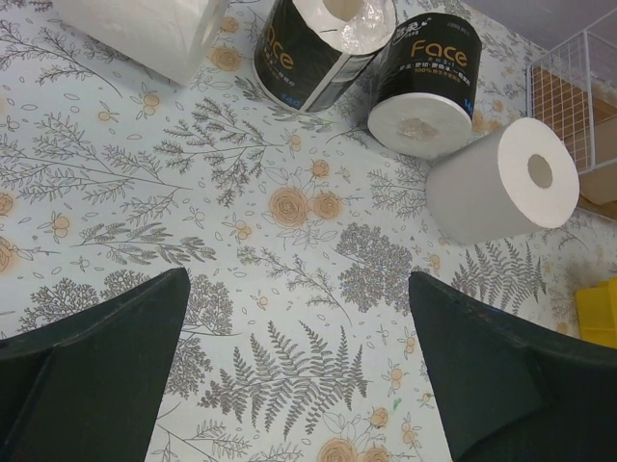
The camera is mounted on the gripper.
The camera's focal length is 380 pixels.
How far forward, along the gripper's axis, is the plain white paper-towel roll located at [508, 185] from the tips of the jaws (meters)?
Approximately 0.172 m
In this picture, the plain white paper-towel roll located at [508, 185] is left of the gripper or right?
Right
